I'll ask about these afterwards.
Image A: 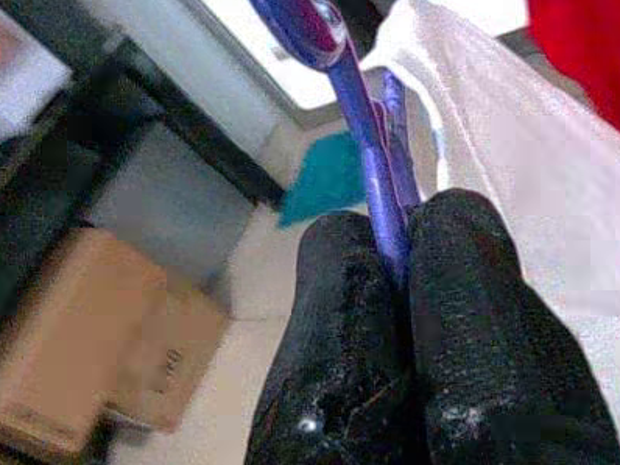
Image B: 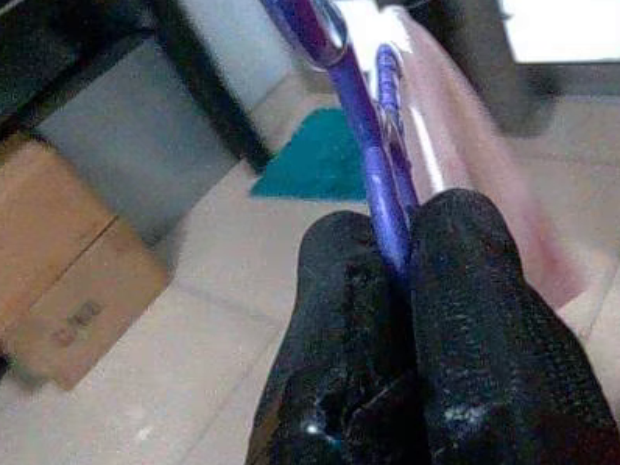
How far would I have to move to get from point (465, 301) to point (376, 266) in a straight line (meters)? 0.015 m
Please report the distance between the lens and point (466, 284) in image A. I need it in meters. 0.067 m
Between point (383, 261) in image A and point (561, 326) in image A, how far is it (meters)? 0.024 m
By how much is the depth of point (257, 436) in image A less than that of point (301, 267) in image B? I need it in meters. 0.024 m
